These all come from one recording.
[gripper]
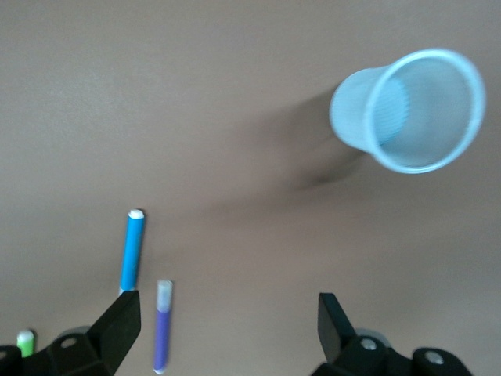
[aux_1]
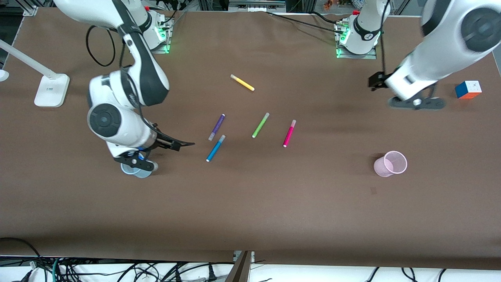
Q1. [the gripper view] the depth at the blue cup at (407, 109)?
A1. Roughly 31.0 centimetres.

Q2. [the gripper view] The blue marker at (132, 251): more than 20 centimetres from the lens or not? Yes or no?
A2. Yes.

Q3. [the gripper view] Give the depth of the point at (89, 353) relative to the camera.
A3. Roughly 10.3 centimetres.

